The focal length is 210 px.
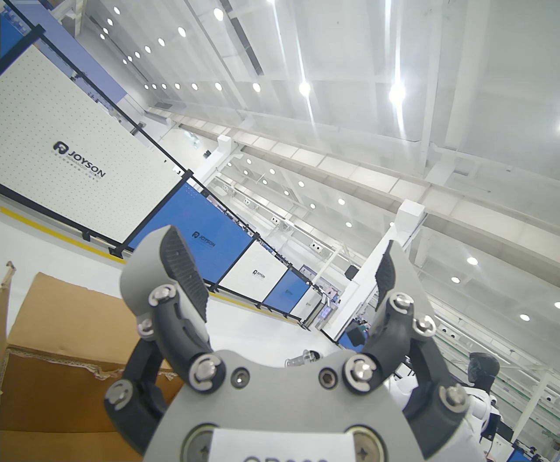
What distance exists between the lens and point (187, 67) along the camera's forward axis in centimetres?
1151.2

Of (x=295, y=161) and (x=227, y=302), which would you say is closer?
(x=227, y=302)

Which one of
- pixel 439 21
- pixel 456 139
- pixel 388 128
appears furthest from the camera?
pixel 388 128

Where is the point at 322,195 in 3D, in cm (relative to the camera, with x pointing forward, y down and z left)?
(1108.6, -185.9, -192.7)

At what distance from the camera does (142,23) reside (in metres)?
10.63

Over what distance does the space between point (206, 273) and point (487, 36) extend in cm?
806.5

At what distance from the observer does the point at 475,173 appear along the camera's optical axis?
6917 mm

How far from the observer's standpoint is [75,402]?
286 mm

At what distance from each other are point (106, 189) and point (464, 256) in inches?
426.80

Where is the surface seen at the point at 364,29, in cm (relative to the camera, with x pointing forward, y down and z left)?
(597.3, -613.5, -236.7)

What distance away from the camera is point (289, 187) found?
12.28 meters

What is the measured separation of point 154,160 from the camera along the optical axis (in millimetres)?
1991

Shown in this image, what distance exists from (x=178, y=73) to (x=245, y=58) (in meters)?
6.21

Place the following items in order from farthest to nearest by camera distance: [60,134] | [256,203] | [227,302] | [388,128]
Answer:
[256,203] → [388,128] → [227,302] → [60,134]

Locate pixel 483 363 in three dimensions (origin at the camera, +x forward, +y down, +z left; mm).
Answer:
(1375, 960, -1426)

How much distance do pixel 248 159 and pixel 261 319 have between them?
11.44m

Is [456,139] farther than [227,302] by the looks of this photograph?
Yes

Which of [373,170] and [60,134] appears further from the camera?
[373,170]

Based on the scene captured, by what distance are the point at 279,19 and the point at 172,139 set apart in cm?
1060.7

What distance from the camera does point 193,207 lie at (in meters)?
2.48

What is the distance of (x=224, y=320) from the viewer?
8.824 ft

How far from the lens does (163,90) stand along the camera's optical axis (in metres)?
14.81

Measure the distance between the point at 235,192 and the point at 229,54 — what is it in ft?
22.73
